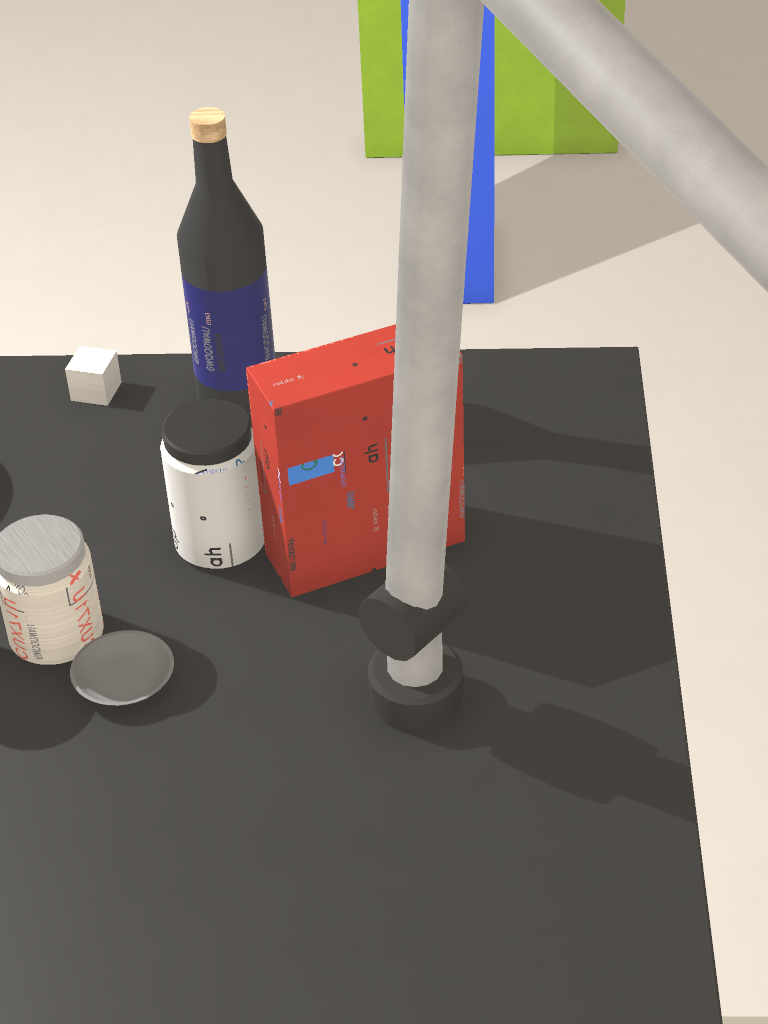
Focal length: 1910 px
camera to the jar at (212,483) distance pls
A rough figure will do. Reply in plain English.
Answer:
Roughly 155 cm.
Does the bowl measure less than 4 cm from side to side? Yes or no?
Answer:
No
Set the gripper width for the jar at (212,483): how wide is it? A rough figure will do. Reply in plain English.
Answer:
Best guess: 8 cm.
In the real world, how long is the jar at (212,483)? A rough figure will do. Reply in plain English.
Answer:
About 14 cm, I think.
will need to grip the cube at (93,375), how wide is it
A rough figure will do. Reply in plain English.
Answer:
5 cm
